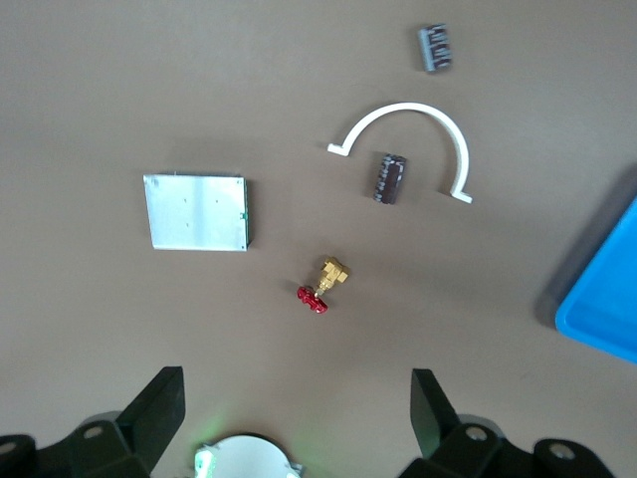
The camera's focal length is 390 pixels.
Prompt: Does the TCP fall short of the dark brown electrolytic capacitor at (392, 168) after 8 inches along its heading?
[A] No [B] Yes
Response: B

Prompt: How far are the tips of the gripper jaws from the white curved bracket at (452, 128)?
[A] 10.7 inches [B] 24.0 inches [C] 36.0 inches [D] 16.0 inches
Response: D

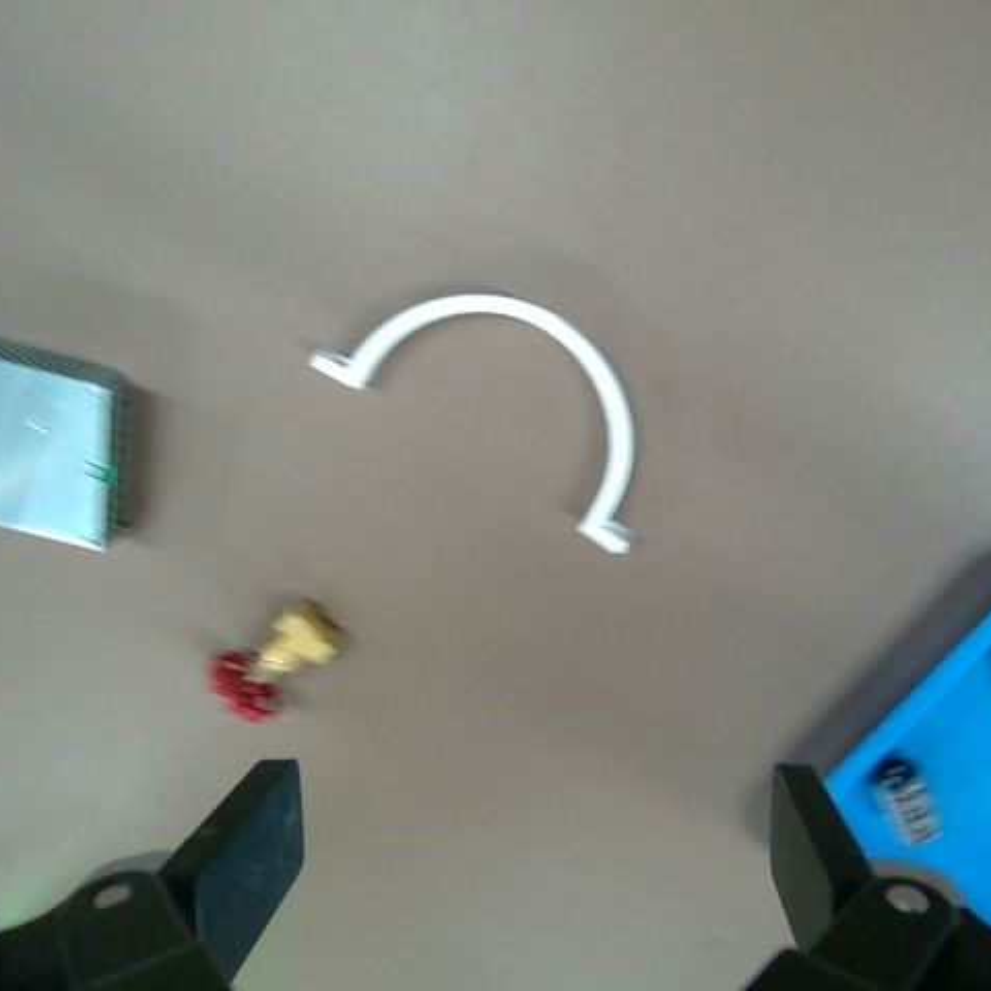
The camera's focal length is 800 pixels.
Prompt: Does the TCP fall short of the curved white plastic clip at (354, 370) after 18 inches along its heading?
[A] No [B] Yes
Response: A

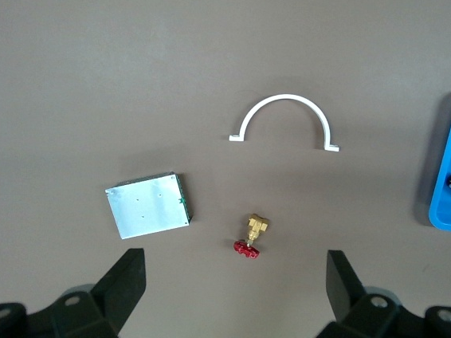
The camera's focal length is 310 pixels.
Prompt: Does the TCP fall short of the curved white plastic clip at (233, 138) after 20 inches along its heading?
[A] No [B] Yes
Response: A

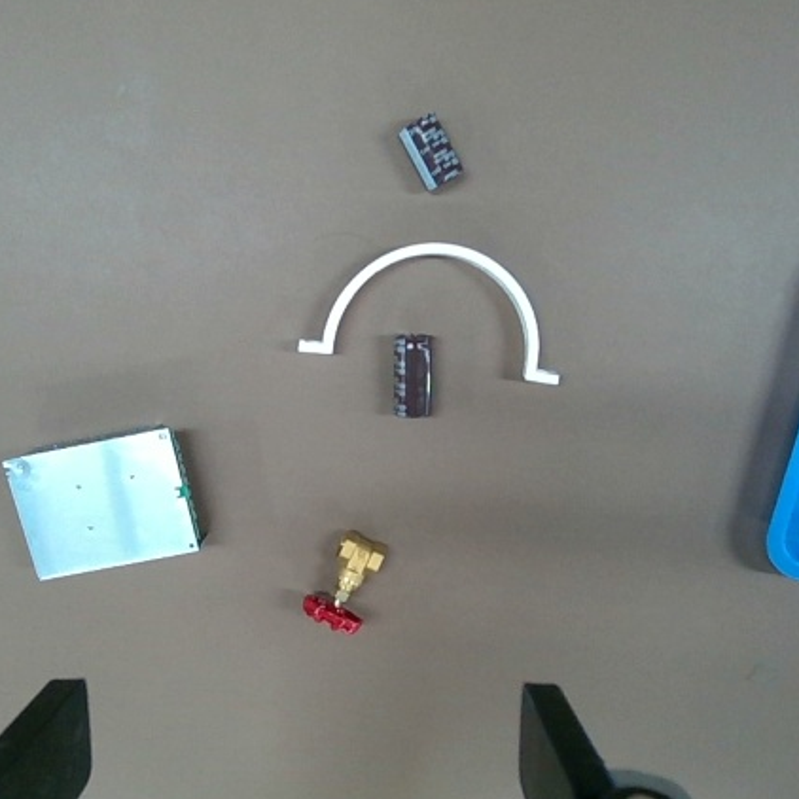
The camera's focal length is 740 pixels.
Prompt: Does the TCP fall short of the white curved bracket at (430, 248) after 10 inches along its heading?
[A] No [B] Yes
Response: B

